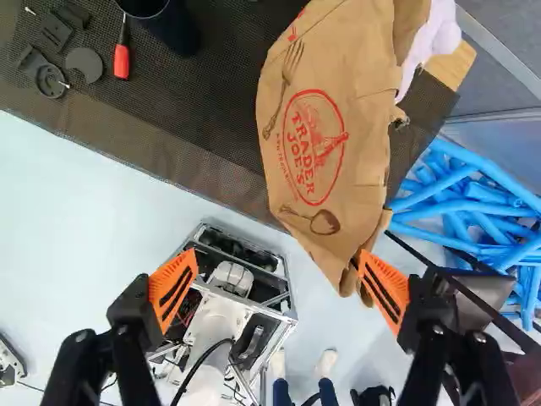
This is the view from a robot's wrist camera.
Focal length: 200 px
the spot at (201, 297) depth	762 mm
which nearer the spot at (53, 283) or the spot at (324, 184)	the spot at (324, 184)
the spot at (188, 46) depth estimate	396 mm
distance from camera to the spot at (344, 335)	1551 mm
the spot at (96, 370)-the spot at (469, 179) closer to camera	the spot at (96, 370)
